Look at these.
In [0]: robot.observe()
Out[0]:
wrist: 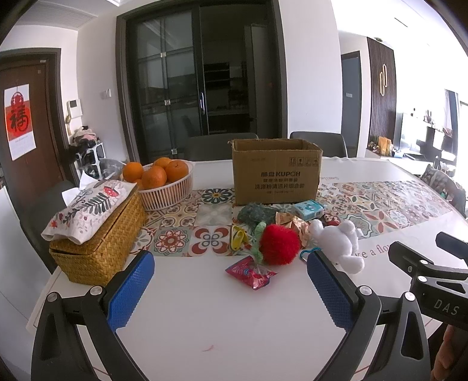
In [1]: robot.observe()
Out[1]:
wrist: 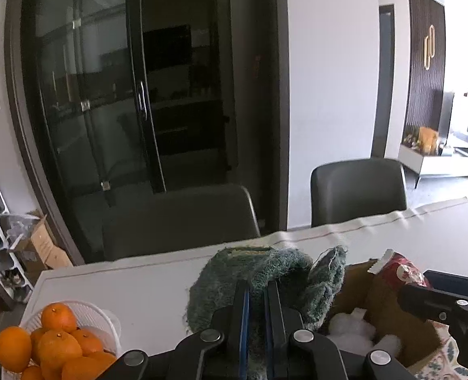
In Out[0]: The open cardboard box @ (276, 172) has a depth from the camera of 45.8 cm.
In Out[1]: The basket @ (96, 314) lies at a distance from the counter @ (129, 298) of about 11.1 cm.
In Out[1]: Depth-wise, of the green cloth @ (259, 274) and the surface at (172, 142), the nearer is the green cloth @ (259, 274).
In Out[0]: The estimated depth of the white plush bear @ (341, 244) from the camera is 28.6 cm.
